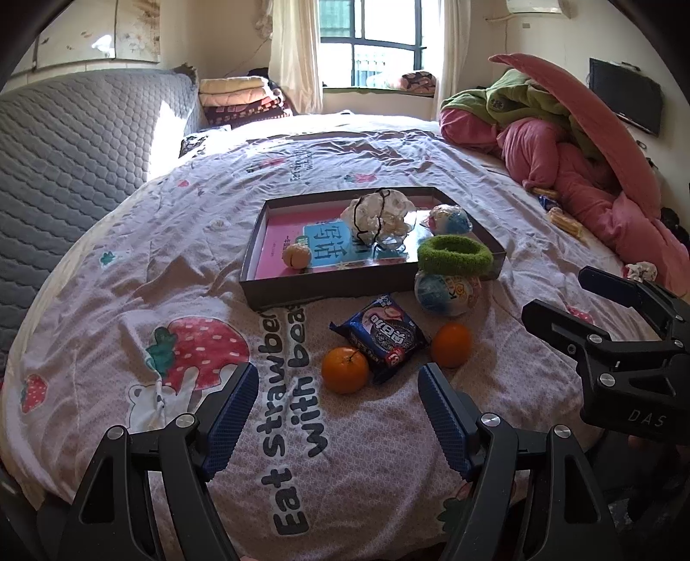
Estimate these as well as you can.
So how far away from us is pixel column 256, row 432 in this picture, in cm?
17.2 cm.
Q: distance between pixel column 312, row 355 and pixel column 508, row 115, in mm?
1019 mm.
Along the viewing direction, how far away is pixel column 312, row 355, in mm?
228 mm.
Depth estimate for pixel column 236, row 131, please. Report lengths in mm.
1146 mm.
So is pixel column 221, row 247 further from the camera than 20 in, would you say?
No.
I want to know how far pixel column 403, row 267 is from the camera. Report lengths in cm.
26.1 cm.
